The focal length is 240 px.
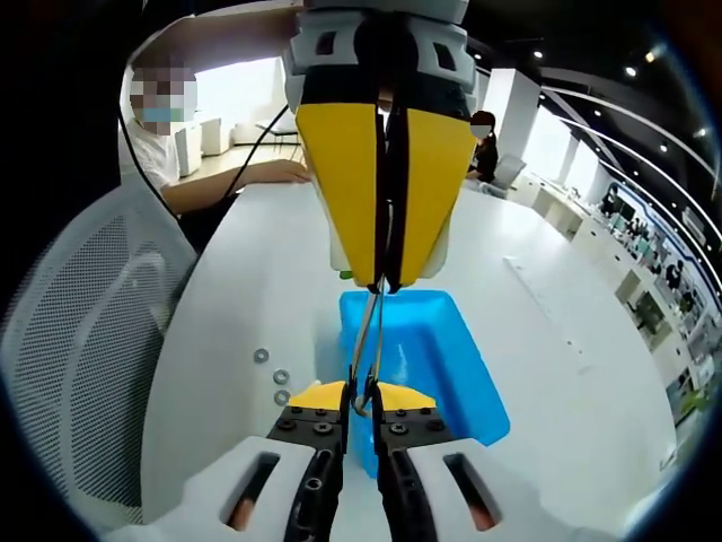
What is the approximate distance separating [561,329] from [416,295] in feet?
1.046

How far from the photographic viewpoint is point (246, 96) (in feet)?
9.249

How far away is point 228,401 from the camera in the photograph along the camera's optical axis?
0.168 meters

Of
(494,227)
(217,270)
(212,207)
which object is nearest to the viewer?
(217,270)

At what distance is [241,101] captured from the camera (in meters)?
2.850

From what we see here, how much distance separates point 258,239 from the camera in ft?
1.157

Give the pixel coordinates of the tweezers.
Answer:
(376, 304)

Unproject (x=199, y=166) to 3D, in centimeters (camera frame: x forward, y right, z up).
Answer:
(262.8, -241.2, 162.1)

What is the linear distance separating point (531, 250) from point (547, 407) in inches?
18.49

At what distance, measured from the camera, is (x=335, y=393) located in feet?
0.297

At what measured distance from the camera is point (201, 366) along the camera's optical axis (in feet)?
0.604

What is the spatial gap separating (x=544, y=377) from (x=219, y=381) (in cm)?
38.7

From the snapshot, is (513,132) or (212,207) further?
(513,132)

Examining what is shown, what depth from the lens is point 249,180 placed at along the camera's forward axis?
51.2 centimetres

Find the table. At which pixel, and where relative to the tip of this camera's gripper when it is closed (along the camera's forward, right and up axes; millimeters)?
(225, 304), offset (123, -167, 29)

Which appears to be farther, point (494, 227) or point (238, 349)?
point (494, 227)

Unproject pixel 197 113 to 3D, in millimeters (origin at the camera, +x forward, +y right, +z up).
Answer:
(2616, -2826, 2794)

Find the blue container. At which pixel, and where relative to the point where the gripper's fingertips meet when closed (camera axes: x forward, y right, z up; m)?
[434, 350], offset (0.119, 0.074, -0.019)

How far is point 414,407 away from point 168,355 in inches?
9.72

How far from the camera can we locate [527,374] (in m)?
0.239
